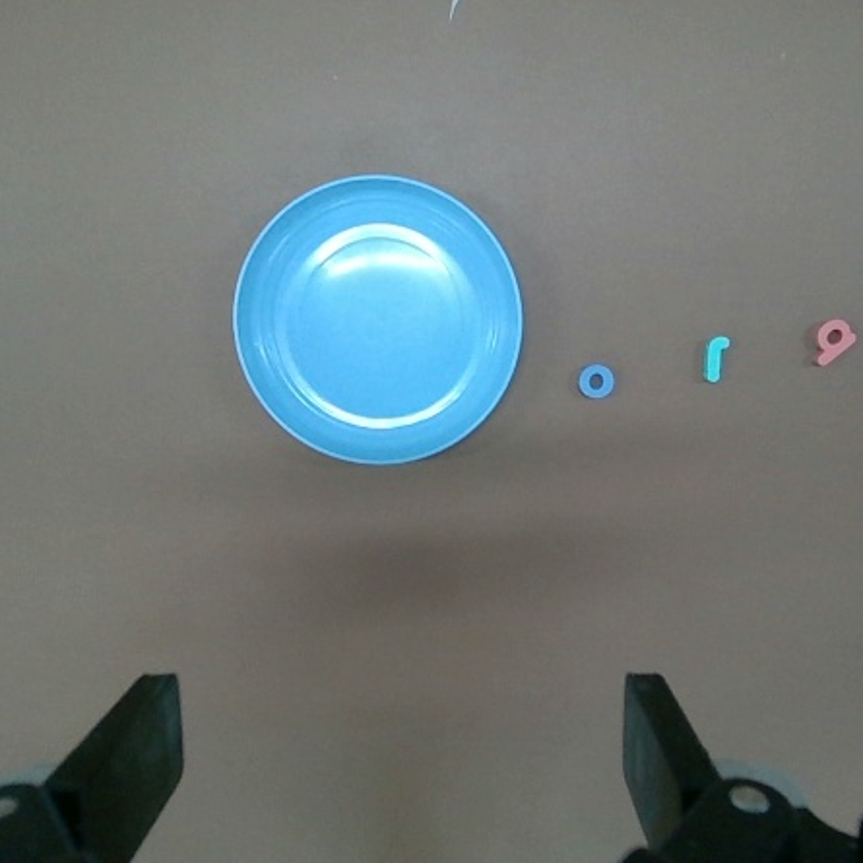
What's the depth to the blue plate? The blue plate sits about 53.3 cm away.
Teleop here, how wide is the blue plate so I can set the jaws? The blue plate: about 19.6 cm.
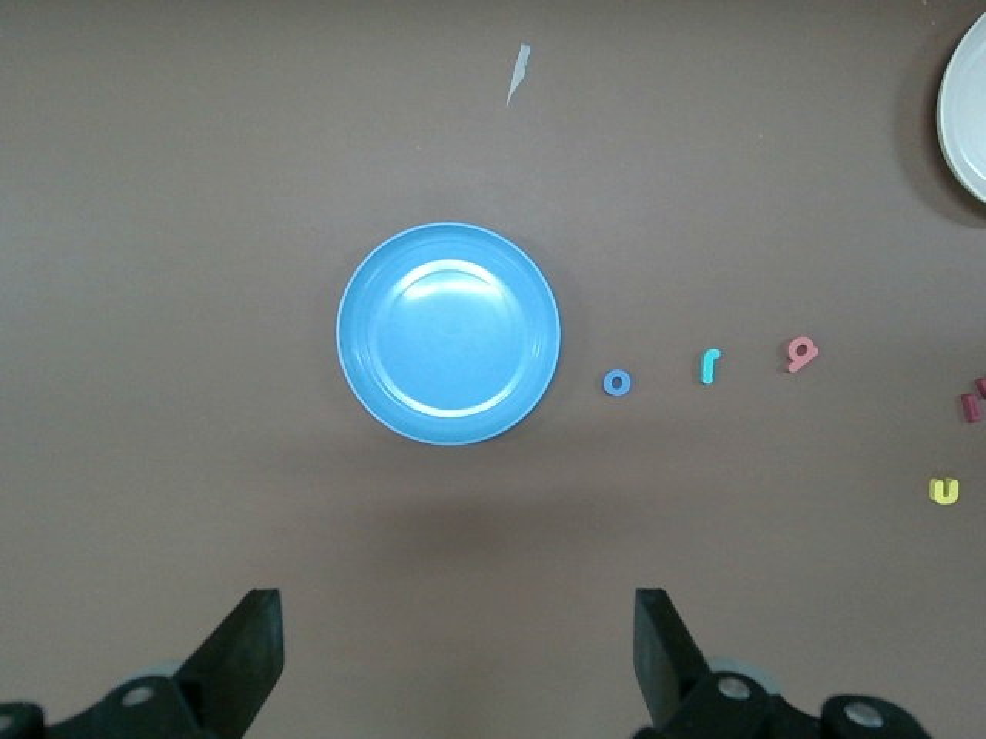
What's the depth to the blue plate? The blue plate sits about 54.6 cm away.
